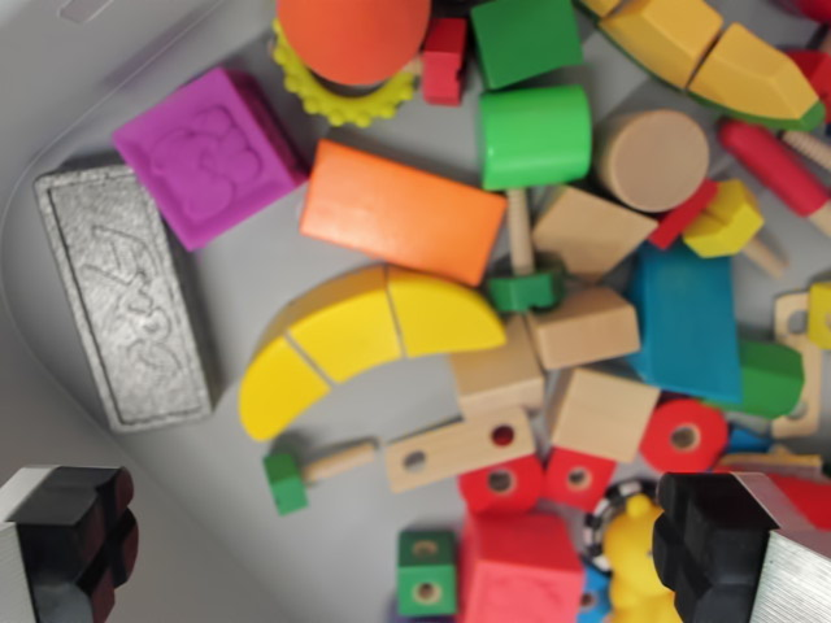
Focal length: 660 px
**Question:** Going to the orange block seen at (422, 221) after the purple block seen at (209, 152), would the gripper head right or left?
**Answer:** Right.

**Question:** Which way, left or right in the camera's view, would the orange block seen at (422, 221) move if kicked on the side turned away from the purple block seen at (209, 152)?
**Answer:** Left.

